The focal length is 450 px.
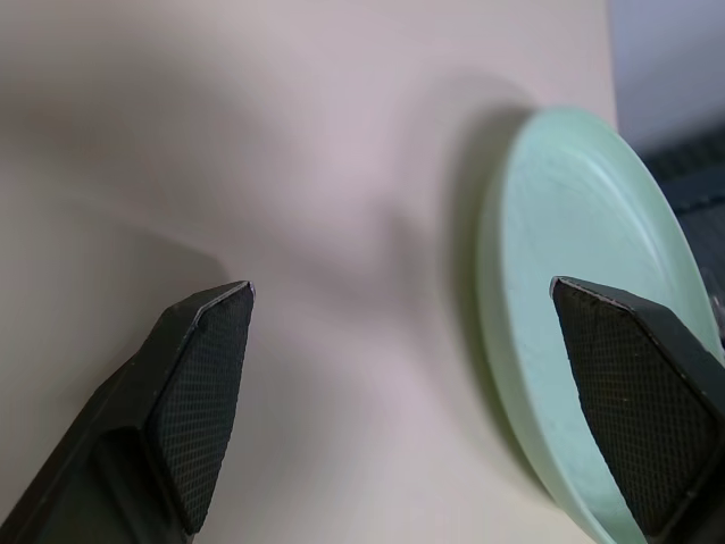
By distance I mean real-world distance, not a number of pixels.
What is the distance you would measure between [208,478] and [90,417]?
0.080 ft

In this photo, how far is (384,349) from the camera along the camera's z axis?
14.1 centimetres

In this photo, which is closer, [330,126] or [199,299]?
[199,299]

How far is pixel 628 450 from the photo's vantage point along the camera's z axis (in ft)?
0.244

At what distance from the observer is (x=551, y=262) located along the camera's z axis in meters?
0.201

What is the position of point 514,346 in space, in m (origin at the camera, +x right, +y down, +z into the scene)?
(0.049, 0.024, 0.146)

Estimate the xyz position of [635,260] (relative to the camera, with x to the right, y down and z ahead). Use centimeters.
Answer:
(15.8, -0.7, 25.9)

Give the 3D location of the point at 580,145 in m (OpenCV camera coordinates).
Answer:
(0.113, -0.066, 0.233)

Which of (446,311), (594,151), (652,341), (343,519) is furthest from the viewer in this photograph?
(594,151)

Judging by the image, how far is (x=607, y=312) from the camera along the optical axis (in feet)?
0.265

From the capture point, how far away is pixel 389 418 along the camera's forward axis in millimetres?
135

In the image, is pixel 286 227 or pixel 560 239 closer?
pixel 286 227

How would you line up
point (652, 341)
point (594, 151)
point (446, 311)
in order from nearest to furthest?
1. point (652, 341)
2. point (446, 311)
3. point (594, 151)

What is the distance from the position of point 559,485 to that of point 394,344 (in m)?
0.068

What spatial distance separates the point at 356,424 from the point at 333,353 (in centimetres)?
2.1

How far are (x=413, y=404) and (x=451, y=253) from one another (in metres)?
0.061

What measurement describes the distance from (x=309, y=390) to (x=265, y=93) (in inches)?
3.40

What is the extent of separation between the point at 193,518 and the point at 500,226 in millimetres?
127

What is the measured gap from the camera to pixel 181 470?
0.209 feet

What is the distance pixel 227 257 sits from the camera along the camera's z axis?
11.2 cm

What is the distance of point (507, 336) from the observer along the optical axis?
0.148 m

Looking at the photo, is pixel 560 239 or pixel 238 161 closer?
pixel 238 161

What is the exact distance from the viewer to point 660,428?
6.7 cm
